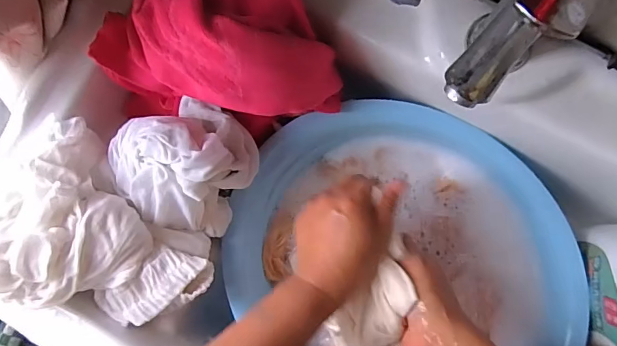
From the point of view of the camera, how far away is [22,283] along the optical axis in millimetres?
401

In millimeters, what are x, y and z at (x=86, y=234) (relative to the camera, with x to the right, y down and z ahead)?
(-203, 56, 403)

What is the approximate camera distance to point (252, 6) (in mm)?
369

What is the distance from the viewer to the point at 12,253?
0.387 metres

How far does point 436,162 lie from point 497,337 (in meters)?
0.211

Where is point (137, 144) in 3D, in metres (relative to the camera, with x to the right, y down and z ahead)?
(-0.163, -0.028, 0.415)

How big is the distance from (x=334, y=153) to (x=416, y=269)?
8.23 inches

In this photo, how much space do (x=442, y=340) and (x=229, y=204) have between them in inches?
10.21

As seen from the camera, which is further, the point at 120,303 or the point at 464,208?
the point at 464,208

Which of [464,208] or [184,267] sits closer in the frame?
[184,267]

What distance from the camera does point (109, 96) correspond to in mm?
512

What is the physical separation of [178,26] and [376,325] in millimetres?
304

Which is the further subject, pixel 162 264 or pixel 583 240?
pixel 583 240

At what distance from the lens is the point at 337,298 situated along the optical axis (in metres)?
0.363

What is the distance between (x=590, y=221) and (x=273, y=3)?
0.433 meters

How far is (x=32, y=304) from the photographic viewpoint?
1.377 feet

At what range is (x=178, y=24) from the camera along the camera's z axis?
358mm

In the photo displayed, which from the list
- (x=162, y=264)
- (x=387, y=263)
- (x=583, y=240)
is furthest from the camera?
(x=583, y=240)

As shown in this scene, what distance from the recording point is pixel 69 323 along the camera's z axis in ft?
1.447

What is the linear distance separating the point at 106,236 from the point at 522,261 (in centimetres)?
43.8

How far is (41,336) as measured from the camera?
0.430 meters

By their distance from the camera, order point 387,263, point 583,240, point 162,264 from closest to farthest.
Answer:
1. point 387,263
2. point 162,264
3. point 583,240

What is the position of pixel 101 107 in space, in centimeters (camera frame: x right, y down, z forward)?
(-24.1, -7.7, 50.5)
